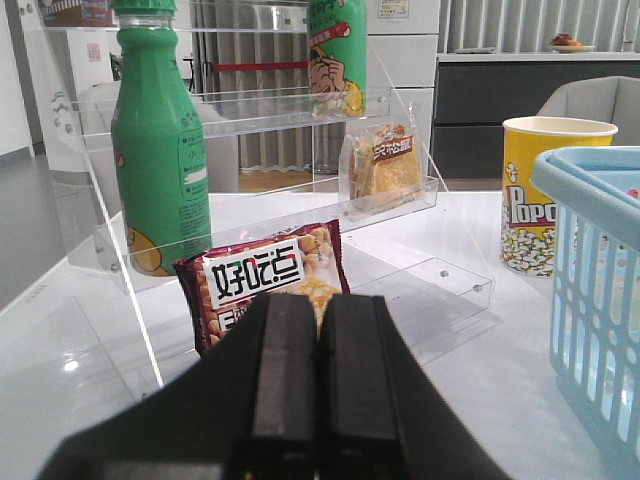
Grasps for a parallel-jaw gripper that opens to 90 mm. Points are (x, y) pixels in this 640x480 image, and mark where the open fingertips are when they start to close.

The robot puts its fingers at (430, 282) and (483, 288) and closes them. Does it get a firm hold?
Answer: No

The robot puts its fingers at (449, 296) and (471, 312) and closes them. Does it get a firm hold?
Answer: No

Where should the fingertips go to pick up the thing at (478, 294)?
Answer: [[462, 296], [502, 302]]

